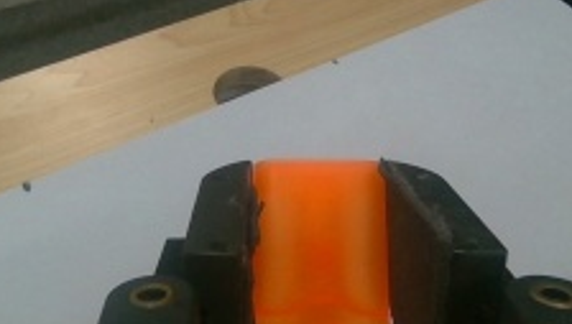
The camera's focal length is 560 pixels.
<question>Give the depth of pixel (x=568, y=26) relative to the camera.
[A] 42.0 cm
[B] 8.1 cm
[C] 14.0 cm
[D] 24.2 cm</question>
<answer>[A] 42.0 cm</answer>
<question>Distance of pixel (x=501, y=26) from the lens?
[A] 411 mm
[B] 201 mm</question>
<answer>[A] 411 mm</answer>
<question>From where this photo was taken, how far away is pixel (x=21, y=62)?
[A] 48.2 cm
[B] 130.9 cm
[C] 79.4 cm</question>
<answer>[B] 130.9 cm</answer>
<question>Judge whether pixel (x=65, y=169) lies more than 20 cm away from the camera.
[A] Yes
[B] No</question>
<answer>[A] Yes</answer>
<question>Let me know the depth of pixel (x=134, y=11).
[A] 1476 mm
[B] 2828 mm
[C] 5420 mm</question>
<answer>[A] 1476 mm</answer>
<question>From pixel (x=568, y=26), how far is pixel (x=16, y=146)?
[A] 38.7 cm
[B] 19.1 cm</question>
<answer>[A] 38.7 cm</answer>
